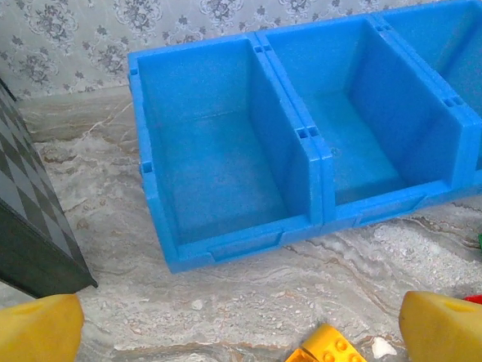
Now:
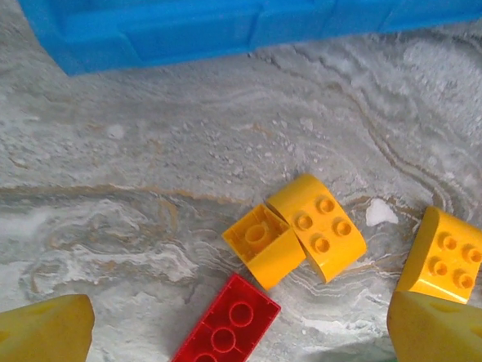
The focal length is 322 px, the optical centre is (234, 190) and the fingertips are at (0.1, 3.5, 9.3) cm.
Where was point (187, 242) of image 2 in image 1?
out of view
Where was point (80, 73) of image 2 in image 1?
[179, 272]
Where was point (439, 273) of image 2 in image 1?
out of view
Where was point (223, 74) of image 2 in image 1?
[261, 260]
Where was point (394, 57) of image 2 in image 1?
[369, 237]
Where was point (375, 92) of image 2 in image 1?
[361, 261]
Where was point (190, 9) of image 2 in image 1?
[244, 235]
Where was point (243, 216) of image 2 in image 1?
[288, 358]
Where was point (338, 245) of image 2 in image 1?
out of view
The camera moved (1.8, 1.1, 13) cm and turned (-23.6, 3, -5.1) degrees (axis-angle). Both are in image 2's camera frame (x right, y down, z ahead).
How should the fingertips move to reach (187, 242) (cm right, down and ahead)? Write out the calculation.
Match in image 1: out of view, so can't triangulate
Depth by eye ≈ 19.8 cm
Right of the camera = (x - centre x) * depth / focal length = (187 - 234) * 19.8 / 322 = -2.9 cm
Down from the camera = (y - centre y) * depth / focal length = (242 - 190) * 19.8 / 322 = 3.2 cm
Offset = (right, down, depth) - fingertips = (-2.9, 3.2, 19.8) - (0.1, 3.5, 9.3) = (-3.0, -0.3, 10.5) cm
Would closing now pinch that exact spot? no
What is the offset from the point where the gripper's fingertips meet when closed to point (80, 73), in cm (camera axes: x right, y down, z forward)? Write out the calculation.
Match in image 1: (179, 272)
Lens distortion: small
Without the rotation = (179, 272) rotated by (23.6, -3, 5.1) degrees = (161, 132)
Shift in x = 161 - 80 = 81 px
Pixels from centre = 161 - 234 = -73 px
Depth = (focal length * move right - pixels from centre * move ahead) / shift = (322 * 1.8 - (-73) * 13) / 81 = (579.6 - (-949)) / 81 = 1528.6 / 81 = 18.9 cm
Right of the camera = (x - centre x) * depth / focal length = (80 - 234) * 18.9 / 322 = -9.0 cm
Down from the camera = (y - centre y) * depth / focal length = (73 - 190) * 18.9 / 322 = -6.9 cm
Offset = (right, down, depth) - fingertips = (-9.0, -6.9, 18.9) - (0.1, 3.5, 9.3) = (-9.1, -10.4, 9.6) cm
Would closing now pinch that exact spot? no
